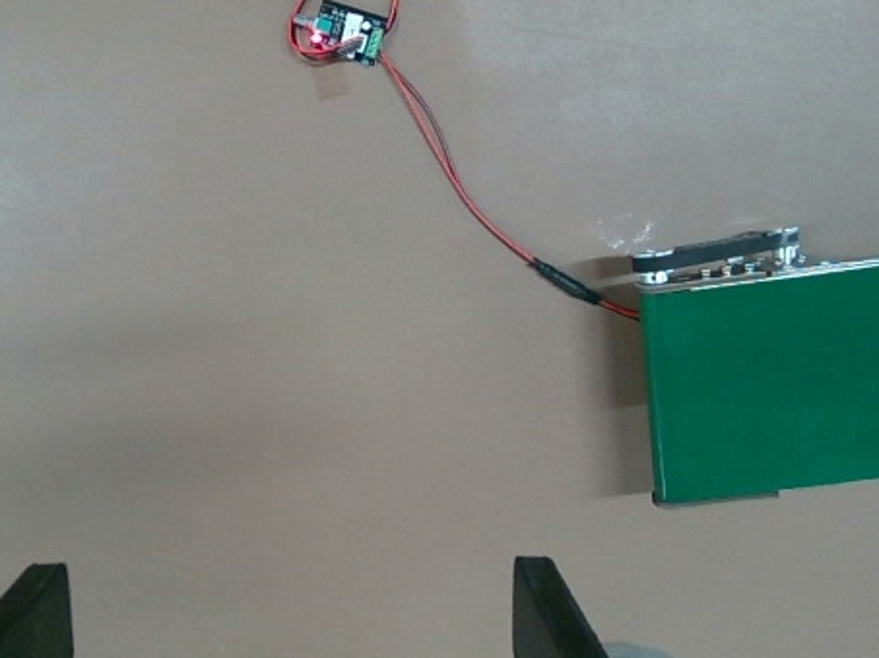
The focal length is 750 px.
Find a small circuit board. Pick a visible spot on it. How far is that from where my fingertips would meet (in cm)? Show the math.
Where the fingertips would meet: at (296, 578), depth ≈ 16.4 cm
Small circuit board: at (340, 24), depth ≈ 53.4 cm
Forward = object depth - fingertip depth = 53.4 - 16.4 = 37.0 cm
Right of the fingertips ≈ 0.8 cm
Down from the fingertips ≈ -25.4 cm
Total distance = √(forward² + right² + down²) = √(37.0² + 0.8² + (-25.4)²) = 44.9 cm
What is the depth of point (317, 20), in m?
0.535
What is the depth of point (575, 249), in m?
0.561
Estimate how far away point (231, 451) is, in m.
0.599
